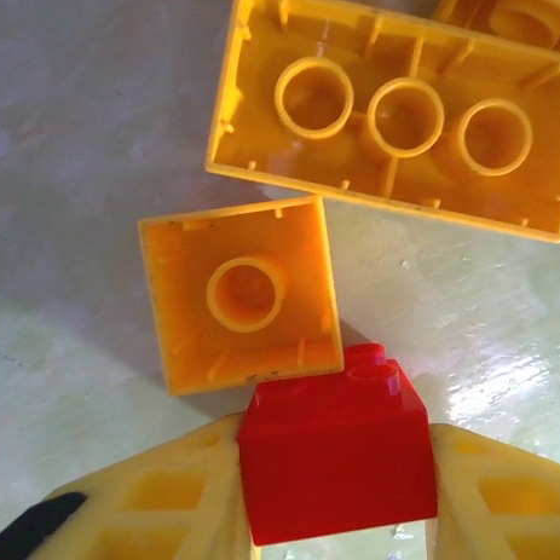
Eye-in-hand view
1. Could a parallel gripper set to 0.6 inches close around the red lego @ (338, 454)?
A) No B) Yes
A
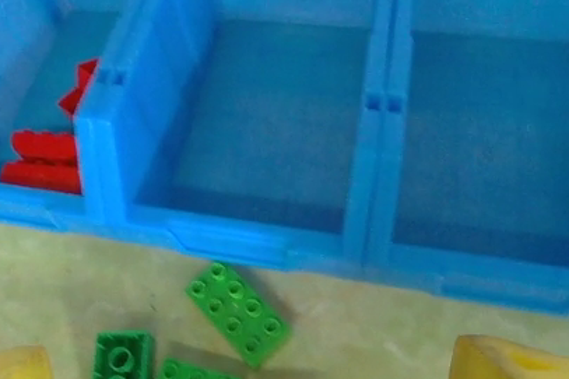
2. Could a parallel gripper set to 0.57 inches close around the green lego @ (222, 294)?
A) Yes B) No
B
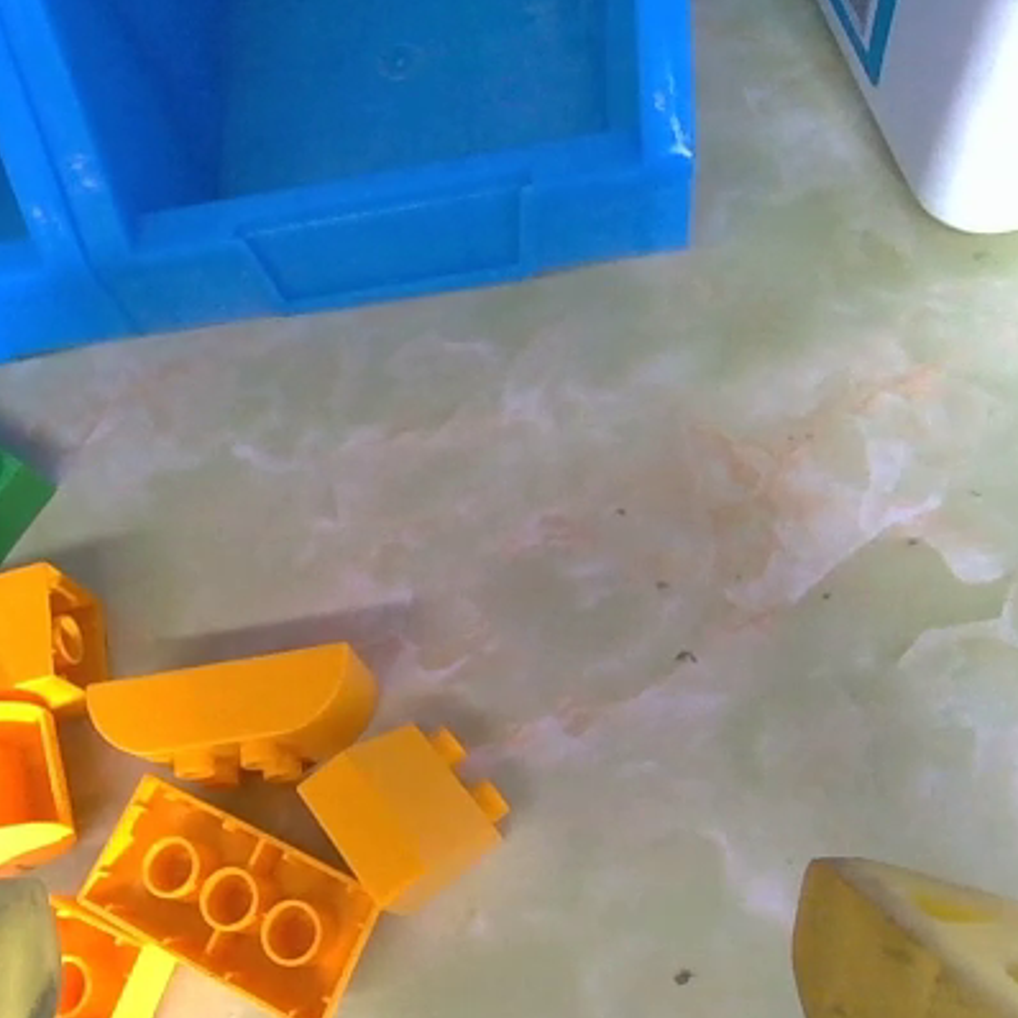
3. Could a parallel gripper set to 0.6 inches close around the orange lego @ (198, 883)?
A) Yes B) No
B
